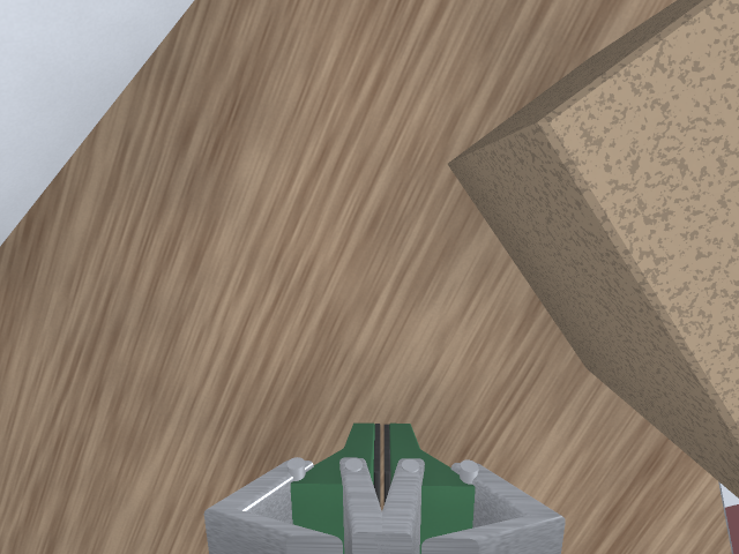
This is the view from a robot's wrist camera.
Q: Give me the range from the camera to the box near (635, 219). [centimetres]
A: 4.9 cm.
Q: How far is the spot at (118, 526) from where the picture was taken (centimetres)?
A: 14.4 cm.
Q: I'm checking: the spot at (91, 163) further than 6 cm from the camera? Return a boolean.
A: True
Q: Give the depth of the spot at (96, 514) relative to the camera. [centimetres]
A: 14.3 cm.
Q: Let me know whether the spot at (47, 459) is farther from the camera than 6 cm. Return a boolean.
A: True
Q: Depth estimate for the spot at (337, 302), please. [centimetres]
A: 12.3 cm.
